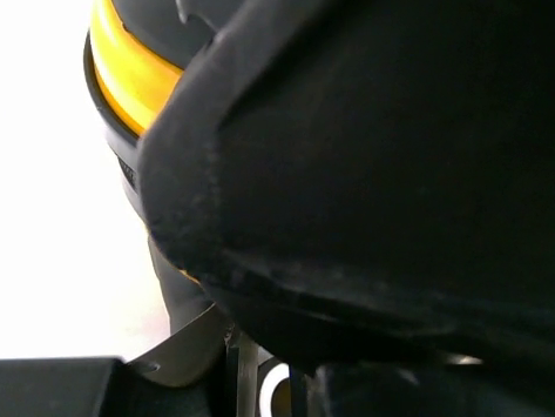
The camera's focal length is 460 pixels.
- is the camera less than 6cm away from the spot at pixel column 469, row 396
True or false?
- True
- From where the camera sits, does the spot at pixel column 35, row 186 lie nearer than the spot at pixel column 112, row 298? True or false?
- False
- what is the distance from camera to the spot at pixel column 76, row 172 minus the distance to the spot at pixel column 25, row 363
Report lengths in centimetres. Answer in a sentence.
- Along the viewing axis, the spot at pixel column 76, row 172 lies beyond the spot at pixel column 25, row 363 by 26.8cm.
